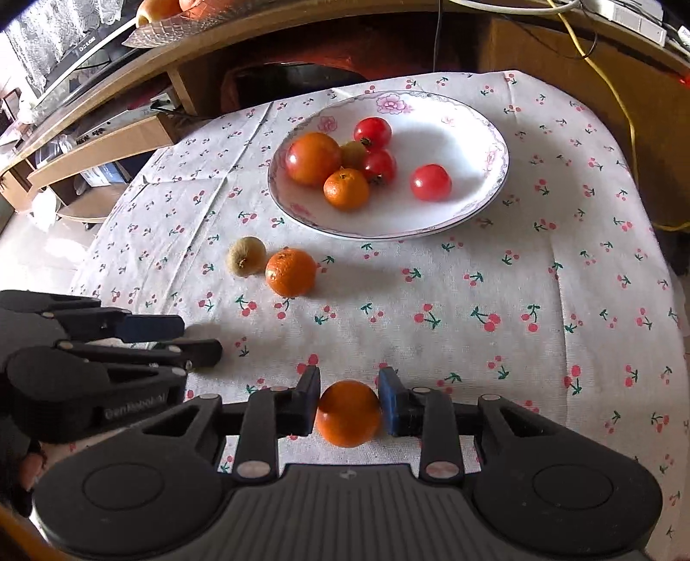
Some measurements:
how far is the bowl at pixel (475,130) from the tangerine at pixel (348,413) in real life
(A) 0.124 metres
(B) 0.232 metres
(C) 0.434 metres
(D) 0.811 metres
(B)
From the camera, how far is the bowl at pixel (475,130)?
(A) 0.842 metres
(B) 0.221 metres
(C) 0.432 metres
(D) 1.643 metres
(B)
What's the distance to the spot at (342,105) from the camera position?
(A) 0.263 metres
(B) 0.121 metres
(A)
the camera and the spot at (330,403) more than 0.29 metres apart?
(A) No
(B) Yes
(A)
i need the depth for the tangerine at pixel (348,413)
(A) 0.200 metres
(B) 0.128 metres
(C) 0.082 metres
(B)
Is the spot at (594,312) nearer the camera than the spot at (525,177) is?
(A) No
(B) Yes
(B)
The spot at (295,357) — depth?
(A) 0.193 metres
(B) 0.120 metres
(A)
